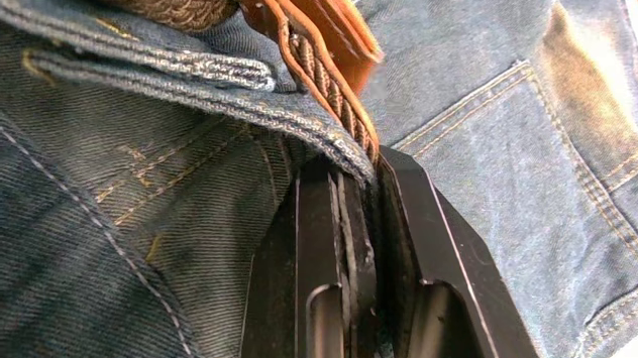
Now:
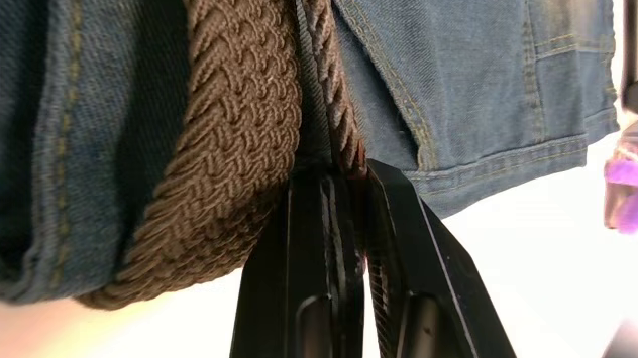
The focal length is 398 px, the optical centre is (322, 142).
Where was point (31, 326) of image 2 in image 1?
out of view
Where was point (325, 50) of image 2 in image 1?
moved
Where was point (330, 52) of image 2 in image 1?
moved
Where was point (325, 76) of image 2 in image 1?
moved
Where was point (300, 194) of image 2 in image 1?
on the gripper
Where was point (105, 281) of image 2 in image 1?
out of view
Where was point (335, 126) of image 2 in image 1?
moved
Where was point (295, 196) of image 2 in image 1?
on the gripper
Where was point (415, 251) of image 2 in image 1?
on the gripper
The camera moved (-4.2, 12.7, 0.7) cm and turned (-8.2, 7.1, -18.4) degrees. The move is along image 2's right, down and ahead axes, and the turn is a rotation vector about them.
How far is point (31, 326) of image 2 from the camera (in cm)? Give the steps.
Match in image 1: out of view, so can't triangulate
Estimated depth ≈ 7.9 cm
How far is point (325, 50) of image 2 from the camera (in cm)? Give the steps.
Match in image 1: it moved, so can't triangulate
Estimated depth ≈ 7.9 cm
